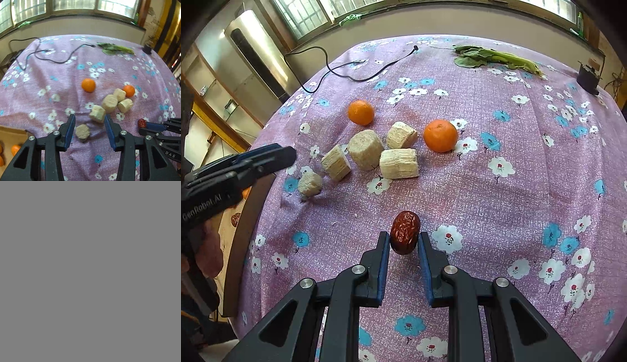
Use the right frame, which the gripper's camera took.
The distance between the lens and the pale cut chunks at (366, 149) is 15.3 cm.
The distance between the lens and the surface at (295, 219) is 16.5 cm.
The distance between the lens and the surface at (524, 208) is 12.2 cm.
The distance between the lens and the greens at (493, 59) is 21.2 cm.
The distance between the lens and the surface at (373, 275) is 7.7 cm.
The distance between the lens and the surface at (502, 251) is 11.4 cm.
